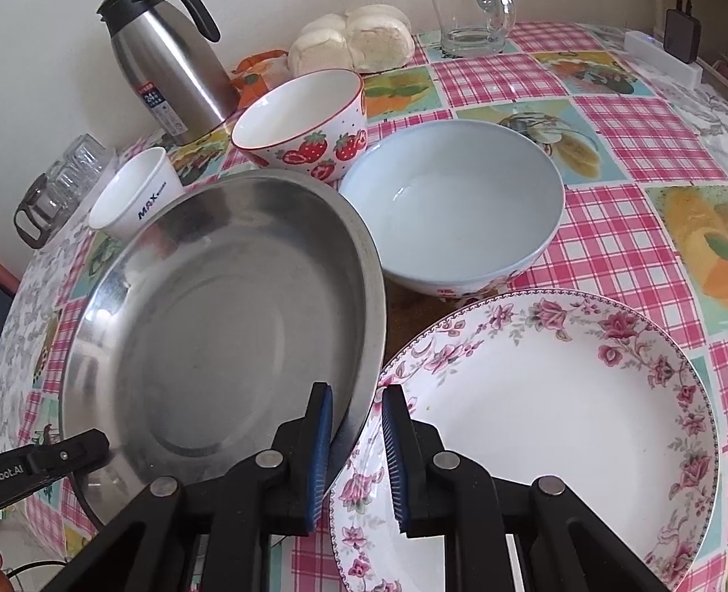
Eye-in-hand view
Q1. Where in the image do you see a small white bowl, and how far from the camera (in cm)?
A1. 138,198, 26 cm

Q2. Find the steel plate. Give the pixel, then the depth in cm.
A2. 221,321, 19 cm

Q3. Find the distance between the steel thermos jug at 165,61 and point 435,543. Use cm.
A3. 54 cm.

